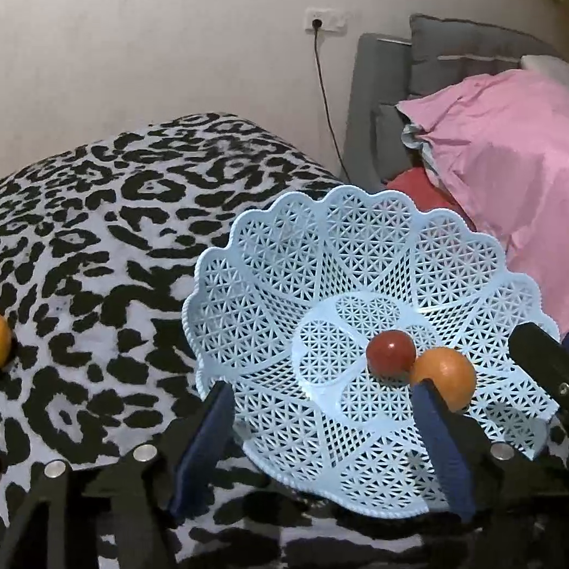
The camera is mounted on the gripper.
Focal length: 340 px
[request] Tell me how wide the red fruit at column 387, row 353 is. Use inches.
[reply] Roughly 1.2 in
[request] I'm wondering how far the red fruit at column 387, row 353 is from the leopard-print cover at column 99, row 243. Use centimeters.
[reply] Roughly 25.4 cm
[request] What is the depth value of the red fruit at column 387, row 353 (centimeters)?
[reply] Roughly 18.5 cm
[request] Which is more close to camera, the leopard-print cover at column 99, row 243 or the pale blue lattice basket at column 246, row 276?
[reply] The pale blue lattice basket
